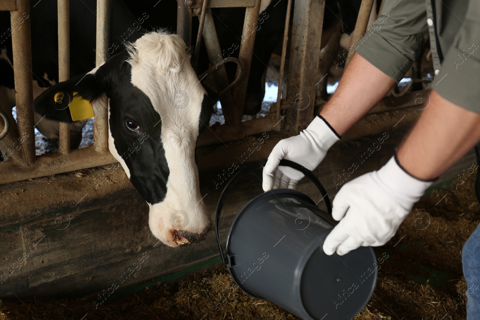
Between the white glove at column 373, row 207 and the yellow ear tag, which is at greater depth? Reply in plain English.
The farther one is the yellow ear tag.
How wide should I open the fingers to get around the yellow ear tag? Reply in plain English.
I'd put it at 52 mm.
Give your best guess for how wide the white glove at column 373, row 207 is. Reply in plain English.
roughly 118 mm
